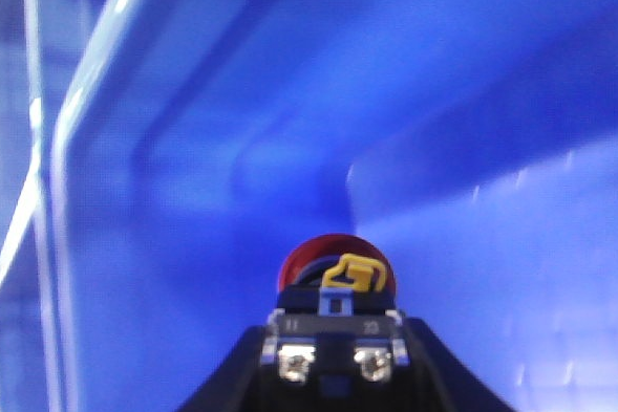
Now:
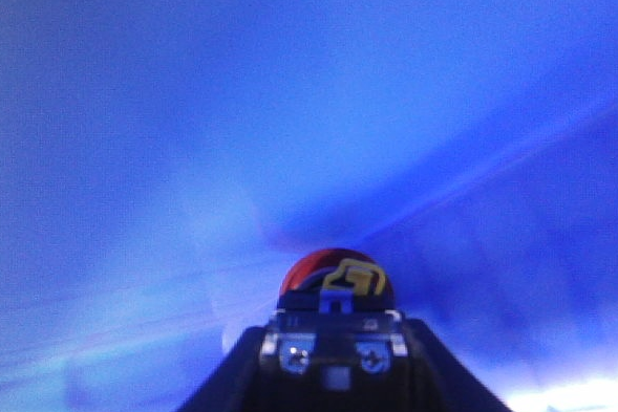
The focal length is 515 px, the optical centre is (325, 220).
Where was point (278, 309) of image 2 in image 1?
on the gripper
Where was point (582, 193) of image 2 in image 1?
out of view
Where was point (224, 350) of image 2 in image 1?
[354, 176]
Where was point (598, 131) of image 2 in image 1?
out of view
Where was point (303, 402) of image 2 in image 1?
on the gripper
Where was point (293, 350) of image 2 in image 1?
moved
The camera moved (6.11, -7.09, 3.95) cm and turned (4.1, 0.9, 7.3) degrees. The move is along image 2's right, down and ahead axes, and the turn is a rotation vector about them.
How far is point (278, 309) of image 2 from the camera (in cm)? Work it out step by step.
Same point in image 1: it moves with the camera, so can't triangulate
Depth by eye ≈ 11.4 cm
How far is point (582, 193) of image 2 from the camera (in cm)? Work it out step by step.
Same point in image 1: out of view, so can't triangulate
Depth by eye ≈ 12.6 cm
